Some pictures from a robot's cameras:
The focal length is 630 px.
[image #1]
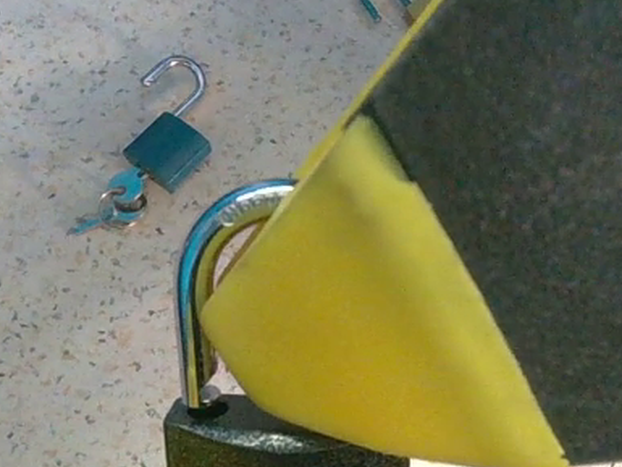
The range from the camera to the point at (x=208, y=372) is 8.0 cm.
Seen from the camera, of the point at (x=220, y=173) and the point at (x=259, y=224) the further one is the point at (x=220, y=173).
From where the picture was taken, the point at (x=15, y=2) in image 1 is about 28.0 cm away.
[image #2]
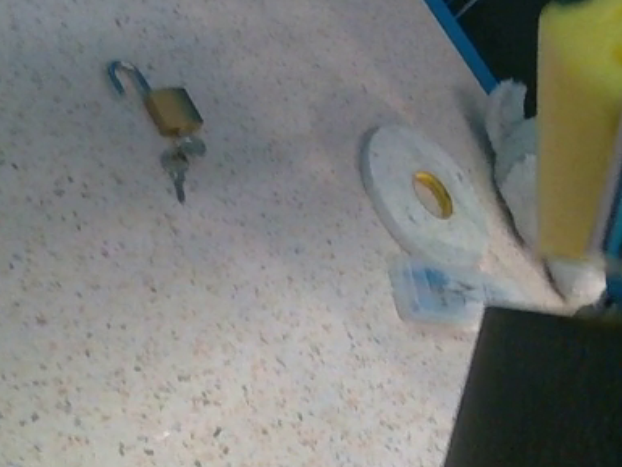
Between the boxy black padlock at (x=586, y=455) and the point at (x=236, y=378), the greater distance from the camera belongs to the point at (x=236, y=378).
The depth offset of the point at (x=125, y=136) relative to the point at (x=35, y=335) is 8.0 cm.
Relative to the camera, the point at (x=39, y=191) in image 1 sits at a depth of 24.9 cm.
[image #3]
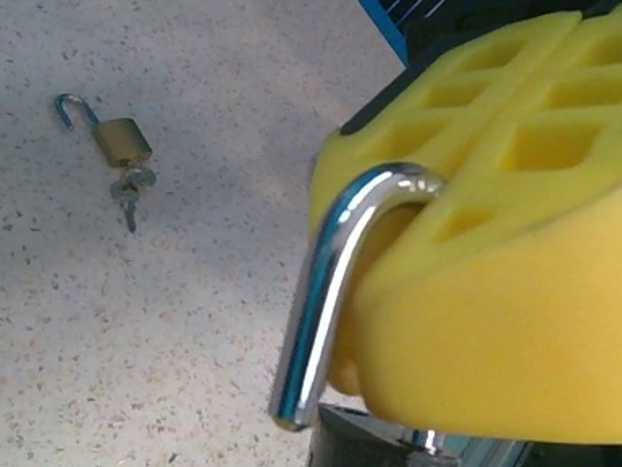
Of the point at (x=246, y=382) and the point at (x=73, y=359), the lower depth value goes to the point at (x=73, y=359).
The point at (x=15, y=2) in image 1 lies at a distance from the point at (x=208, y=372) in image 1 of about 25.7 cm.
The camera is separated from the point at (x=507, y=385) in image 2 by 7.1 cm.
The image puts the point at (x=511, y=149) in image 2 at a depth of 54.6 cm.
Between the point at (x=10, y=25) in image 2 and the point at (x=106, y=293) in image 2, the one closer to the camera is the point at (x=106, y=293) in image 2.
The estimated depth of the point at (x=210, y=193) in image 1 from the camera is 25.5 cm.
